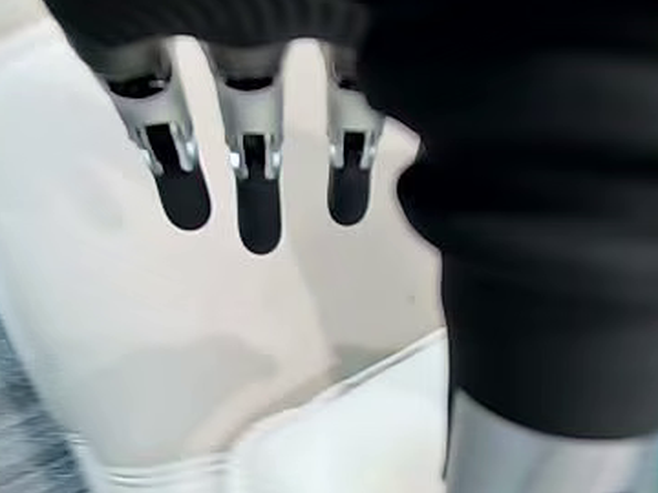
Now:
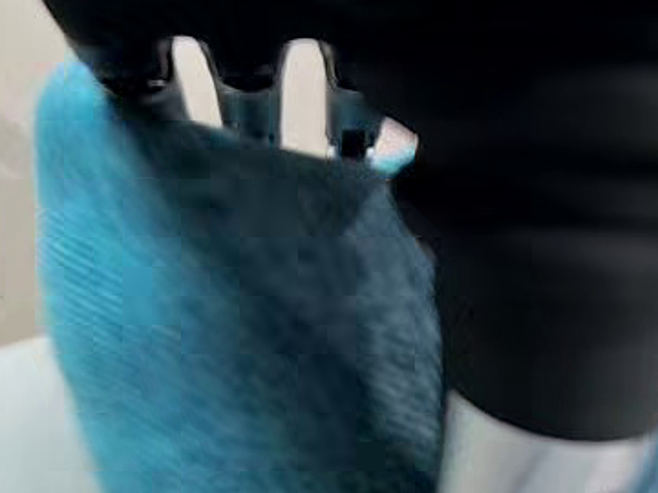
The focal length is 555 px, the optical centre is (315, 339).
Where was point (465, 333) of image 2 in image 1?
on the gripper
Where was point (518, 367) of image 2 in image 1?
on the gripper
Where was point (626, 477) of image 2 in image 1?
on the gripper
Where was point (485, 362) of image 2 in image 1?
on the gripper
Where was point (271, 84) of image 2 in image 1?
on the gripper
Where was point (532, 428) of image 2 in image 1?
on the gripper
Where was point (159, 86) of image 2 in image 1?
on the gripper
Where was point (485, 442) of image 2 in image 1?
on the gripper
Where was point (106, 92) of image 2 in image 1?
on the gripper
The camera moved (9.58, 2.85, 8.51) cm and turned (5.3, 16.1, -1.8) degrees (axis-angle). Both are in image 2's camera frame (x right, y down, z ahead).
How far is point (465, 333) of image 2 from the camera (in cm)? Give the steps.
In image 1: it moves with the camera, so can't triangulate
Estimated depth ≈ 6.6 cm
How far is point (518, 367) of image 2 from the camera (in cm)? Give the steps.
In image 1: it moves with the camera, so can't triangulate
Estimated depth ≈ 6.3 cm
